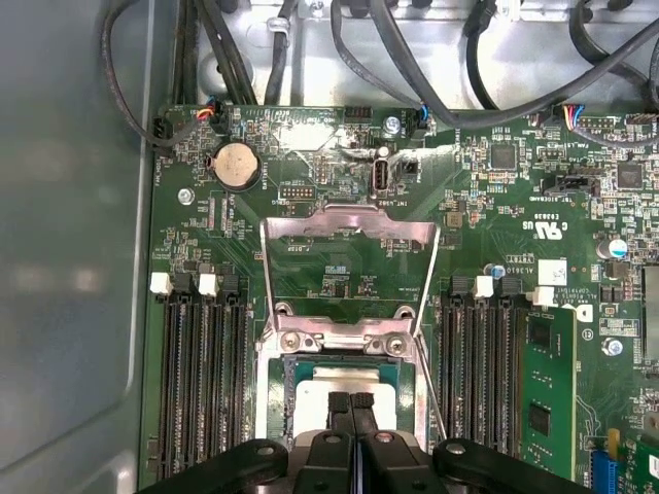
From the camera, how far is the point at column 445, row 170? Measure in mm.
188 mm
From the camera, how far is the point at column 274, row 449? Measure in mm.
108 mm
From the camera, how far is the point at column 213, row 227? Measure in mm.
188 mm
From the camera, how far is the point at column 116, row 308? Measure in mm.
168 mm
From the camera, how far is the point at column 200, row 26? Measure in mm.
209 mm
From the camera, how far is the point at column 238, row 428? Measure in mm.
181 mm
